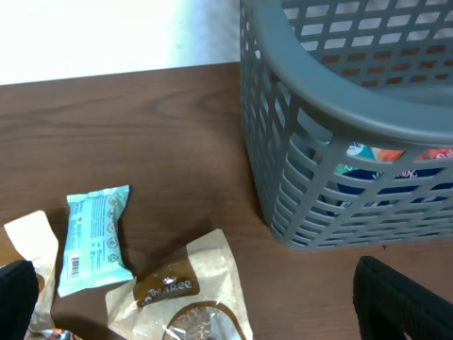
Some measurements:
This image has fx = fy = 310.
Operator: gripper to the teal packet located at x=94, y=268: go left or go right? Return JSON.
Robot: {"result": "left"}
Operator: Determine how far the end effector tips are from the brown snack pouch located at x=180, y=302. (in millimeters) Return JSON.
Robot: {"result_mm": 231}
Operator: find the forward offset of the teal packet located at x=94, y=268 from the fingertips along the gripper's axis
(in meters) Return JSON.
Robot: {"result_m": 0.190}
